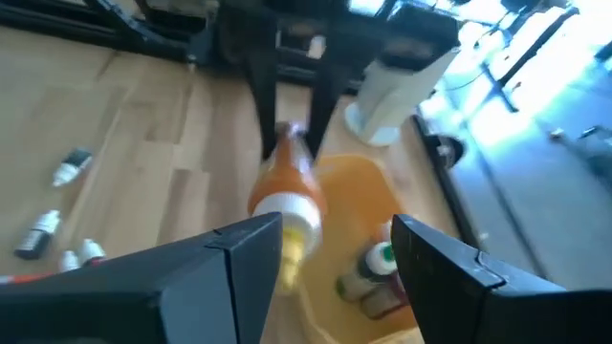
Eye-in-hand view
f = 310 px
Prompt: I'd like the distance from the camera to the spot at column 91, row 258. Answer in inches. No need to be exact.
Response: The spot at column 91, row 258 sits about 11 inches away.

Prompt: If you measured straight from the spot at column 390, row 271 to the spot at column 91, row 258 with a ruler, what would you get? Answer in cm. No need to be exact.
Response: Estimated: 28 centimetres.

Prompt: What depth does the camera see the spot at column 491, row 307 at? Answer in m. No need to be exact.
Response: 0.06 metres, roughly.

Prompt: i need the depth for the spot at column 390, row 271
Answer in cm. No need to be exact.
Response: I'd estimate 29 centimetres.

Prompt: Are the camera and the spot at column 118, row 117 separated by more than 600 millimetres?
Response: nope

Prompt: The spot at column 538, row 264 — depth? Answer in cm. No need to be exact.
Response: The camera is 168 centimetres from the spot at column 538, row 264.

